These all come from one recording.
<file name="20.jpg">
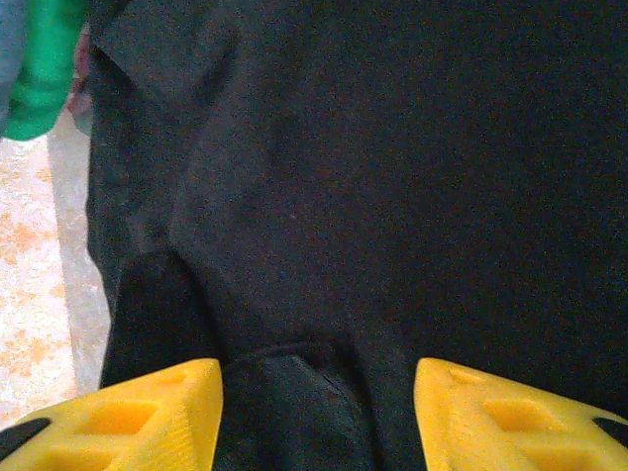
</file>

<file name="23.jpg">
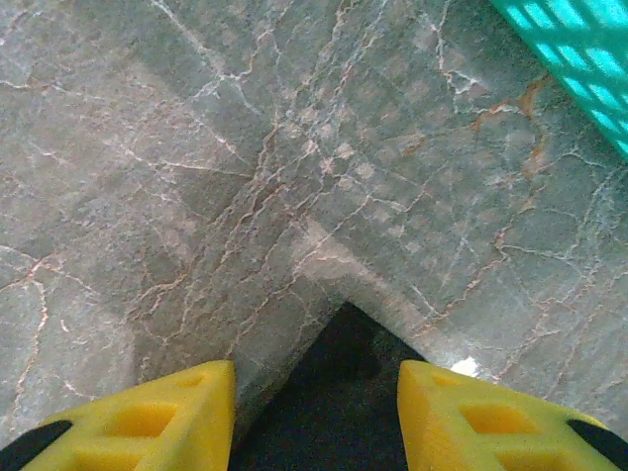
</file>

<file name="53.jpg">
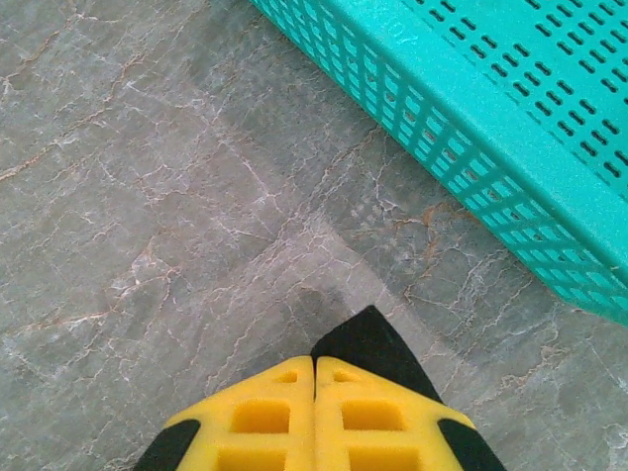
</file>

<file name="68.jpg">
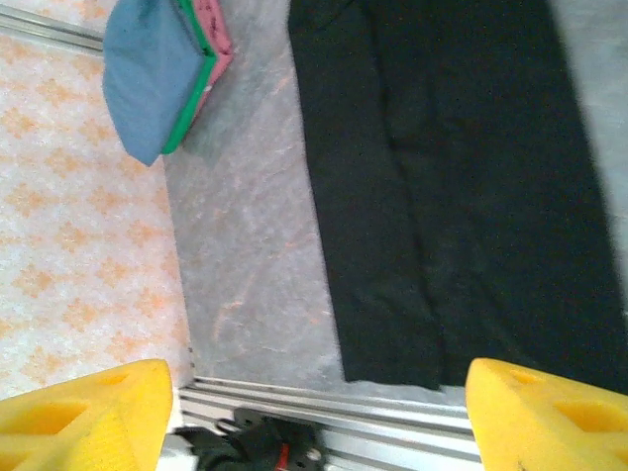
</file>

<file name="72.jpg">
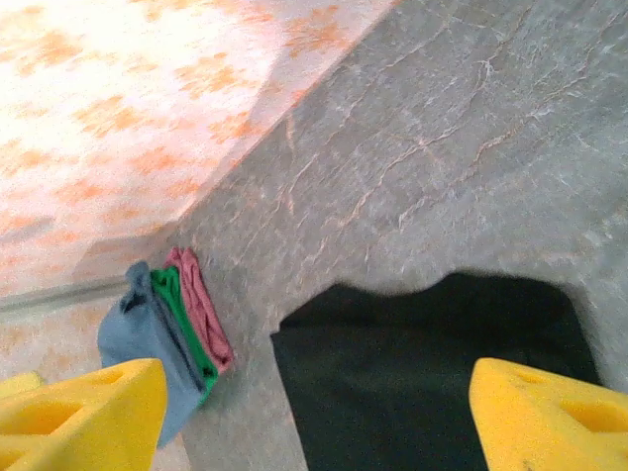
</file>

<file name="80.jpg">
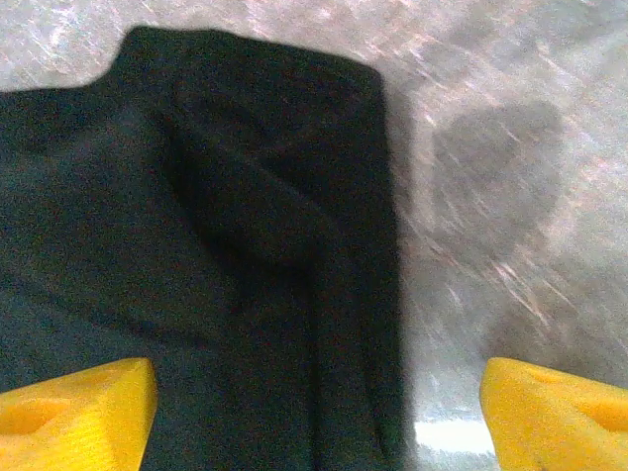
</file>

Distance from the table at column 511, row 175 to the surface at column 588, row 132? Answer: Around 0.7 in.
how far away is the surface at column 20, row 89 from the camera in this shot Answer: Around 5.8 in.
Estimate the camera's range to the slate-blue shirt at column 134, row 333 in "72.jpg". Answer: Around 22.1 in.
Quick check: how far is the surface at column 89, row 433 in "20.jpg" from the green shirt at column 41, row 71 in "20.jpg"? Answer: Around 8.0 in.
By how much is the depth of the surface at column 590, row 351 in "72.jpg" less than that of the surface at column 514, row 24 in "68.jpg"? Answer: 2.0 in.
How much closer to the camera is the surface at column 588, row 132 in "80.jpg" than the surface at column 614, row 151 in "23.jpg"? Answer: 1.0 in.
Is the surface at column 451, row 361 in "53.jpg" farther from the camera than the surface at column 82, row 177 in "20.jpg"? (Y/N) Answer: N.
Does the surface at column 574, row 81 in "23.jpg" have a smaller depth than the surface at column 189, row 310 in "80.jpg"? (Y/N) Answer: Y.
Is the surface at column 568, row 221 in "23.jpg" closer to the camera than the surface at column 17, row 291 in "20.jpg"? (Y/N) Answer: Y.
